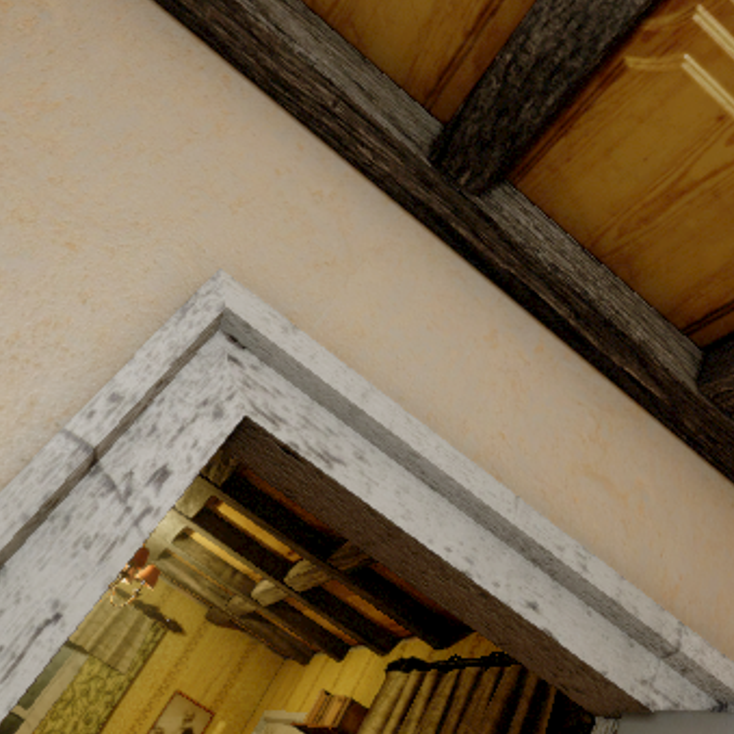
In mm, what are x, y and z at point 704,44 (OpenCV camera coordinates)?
(614, -582, 1216)

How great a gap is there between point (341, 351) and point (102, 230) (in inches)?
20.0

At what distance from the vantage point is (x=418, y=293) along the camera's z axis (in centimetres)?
162

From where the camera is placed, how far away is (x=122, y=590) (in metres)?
6.47

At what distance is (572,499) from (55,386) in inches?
42.9

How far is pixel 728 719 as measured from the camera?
1.24 meters

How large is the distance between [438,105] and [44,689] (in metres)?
6.32

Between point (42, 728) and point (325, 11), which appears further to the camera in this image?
point (42, 728)

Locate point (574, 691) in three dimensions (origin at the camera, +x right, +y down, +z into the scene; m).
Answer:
(0.49, 0.76, 1.55)

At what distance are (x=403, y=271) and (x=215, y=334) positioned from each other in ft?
1.58

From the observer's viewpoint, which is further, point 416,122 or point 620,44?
point 416,122

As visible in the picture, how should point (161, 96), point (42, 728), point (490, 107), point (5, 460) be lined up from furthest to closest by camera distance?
1. point (42, 728)
2. point (161, 96)
3. point (490, 107)
4. point (5, 460)

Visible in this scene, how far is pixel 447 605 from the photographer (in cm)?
154

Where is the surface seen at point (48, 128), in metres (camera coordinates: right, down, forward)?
(-0.60, -0.46, 1.42)

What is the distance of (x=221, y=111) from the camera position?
160 cm

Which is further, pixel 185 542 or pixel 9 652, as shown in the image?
pixel 185 542

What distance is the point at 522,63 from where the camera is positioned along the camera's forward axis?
130 centimetres

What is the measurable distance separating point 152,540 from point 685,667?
4.65 m

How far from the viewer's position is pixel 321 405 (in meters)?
1.40

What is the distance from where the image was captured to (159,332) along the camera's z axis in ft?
4.19

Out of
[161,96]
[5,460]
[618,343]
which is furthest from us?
[618,343]

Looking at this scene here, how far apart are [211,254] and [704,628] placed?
1.41 metres

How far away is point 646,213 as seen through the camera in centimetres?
151
